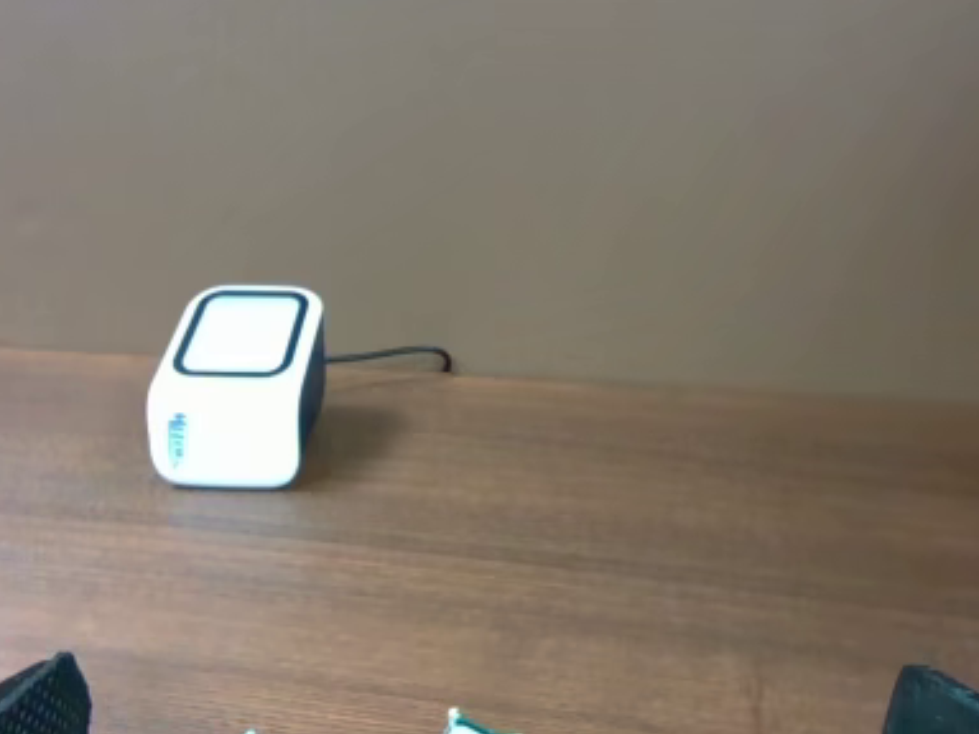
To reach the boxy white scanner from the image centre, should the gripper move away from or towards the image's right edge? Away from.
Compared with the right side of the image, does the left side show less or more of the boxy white scanner? More.
